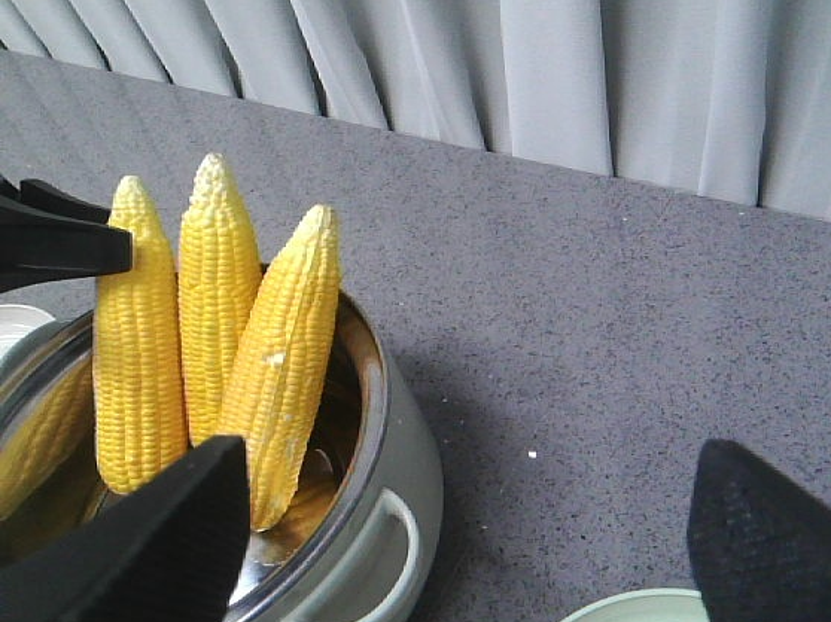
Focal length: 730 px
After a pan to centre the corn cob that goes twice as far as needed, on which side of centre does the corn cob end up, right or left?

Right

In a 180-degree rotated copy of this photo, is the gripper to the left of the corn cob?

Yes

